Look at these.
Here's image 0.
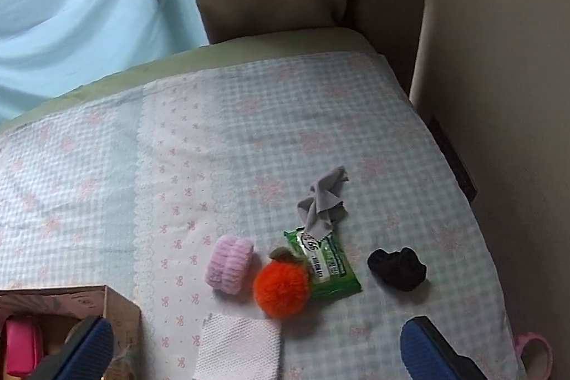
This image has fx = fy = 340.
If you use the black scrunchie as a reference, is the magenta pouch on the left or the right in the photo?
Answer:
left
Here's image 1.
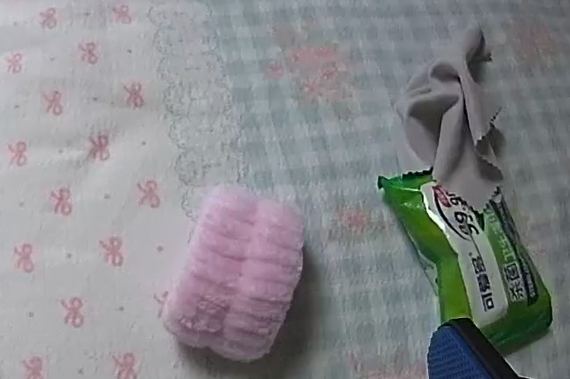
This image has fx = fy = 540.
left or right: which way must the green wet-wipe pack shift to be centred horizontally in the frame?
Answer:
left
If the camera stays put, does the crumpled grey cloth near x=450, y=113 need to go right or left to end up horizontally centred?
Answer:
left
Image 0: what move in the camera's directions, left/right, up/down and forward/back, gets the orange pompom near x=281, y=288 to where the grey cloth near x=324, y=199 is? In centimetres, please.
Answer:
6.7 right; 11.2 up; 7.4 forward
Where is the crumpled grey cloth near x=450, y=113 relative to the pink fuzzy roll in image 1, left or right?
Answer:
right
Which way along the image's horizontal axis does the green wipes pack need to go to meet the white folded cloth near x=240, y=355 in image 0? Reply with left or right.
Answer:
left
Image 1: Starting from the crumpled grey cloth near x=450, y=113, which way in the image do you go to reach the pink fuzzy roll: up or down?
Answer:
down
